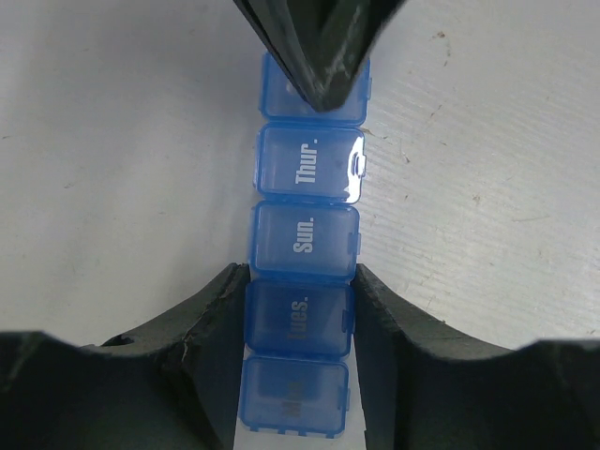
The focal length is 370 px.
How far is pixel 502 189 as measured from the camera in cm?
15.6

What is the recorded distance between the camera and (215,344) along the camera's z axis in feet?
0.295

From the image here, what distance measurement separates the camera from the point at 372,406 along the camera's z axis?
0.101 m

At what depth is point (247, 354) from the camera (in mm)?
136

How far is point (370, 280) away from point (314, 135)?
56 millimetres

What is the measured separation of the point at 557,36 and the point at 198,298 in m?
0.182

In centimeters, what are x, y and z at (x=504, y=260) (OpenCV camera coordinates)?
(8.7, 1.3, 15.6)

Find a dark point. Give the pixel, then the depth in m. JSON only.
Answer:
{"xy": [323, 66], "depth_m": 0.094}

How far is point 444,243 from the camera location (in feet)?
0.512

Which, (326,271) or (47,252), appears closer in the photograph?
(326,271)

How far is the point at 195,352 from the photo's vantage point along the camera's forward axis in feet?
0.245

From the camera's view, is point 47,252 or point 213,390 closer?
point 213,390

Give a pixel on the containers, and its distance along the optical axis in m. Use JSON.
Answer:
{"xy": [302, 234], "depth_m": 0.134}

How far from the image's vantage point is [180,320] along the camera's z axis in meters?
0.087

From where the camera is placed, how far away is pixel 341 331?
132 millimetres

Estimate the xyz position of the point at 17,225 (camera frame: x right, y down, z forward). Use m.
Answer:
(-0.124, -0.001, 0.159)

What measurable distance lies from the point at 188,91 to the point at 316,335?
11.5cm

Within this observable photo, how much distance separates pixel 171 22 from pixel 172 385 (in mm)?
156

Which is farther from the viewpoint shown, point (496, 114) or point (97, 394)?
point (496, 114)
